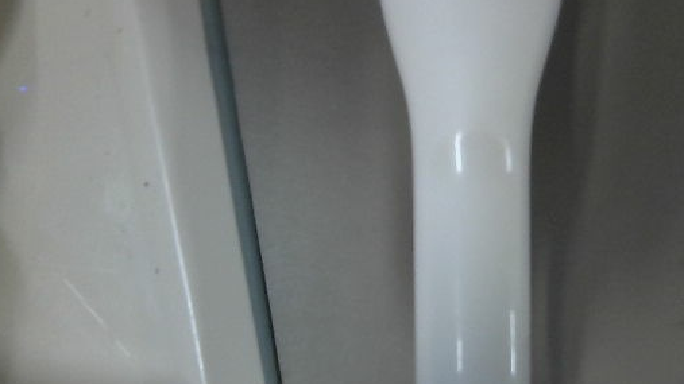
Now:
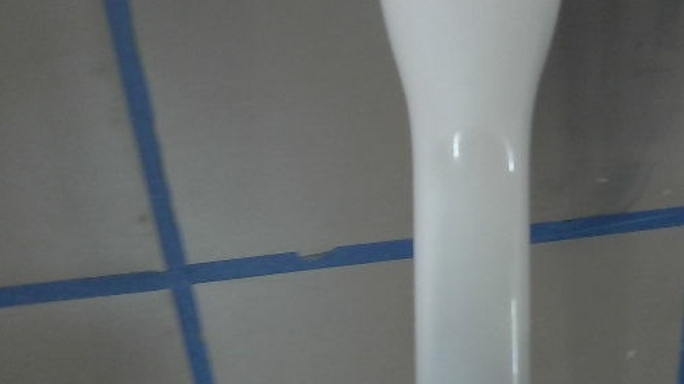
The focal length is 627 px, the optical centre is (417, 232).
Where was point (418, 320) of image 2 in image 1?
moved
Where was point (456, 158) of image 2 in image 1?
moved
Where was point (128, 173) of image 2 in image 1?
out of view
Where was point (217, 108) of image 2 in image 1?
out of view
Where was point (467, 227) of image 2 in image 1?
moved
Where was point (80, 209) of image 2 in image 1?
out of view
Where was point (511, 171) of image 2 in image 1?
moved
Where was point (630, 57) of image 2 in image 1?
out of view
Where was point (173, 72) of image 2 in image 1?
out of view
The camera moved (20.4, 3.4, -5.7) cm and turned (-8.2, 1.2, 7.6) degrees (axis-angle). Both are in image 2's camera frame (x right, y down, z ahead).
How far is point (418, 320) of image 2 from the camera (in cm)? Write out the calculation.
In image 1: it moved, so can't triangulate
Estimated depth: about 12.6 cm
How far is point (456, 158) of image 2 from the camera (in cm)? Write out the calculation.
In image 1: it moved, so can't triangulate
Estimated depth: about 12.0 cm
